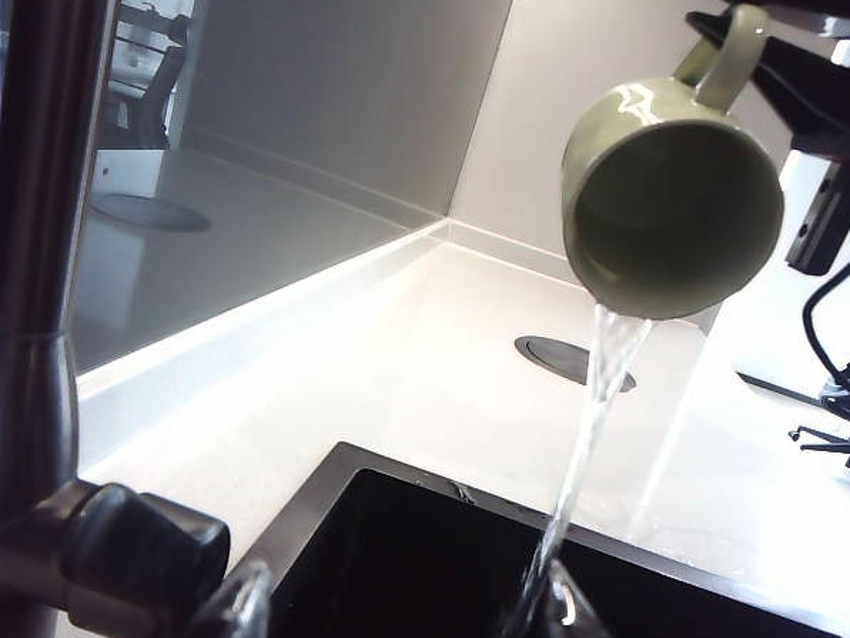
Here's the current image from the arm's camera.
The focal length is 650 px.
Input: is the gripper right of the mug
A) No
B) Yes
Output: A) No
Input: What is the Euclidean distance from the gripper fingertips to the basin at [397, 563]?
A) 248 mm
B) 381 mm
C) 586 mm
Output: B) 381 mm
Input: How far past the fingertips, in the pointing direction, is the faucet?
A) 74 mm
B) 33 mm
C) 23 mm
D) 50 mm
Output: D) 50 mm
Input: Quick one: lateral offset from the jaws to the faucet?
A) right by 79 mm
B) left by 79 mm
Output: B) left by 79 mm
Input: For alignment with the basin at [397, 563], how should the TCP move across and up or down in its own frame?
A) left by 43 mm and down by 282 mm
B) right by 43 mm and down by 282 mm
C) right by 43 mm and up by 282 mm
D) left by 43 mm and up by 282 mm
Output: A) left by 43 mm and down by 282 mm
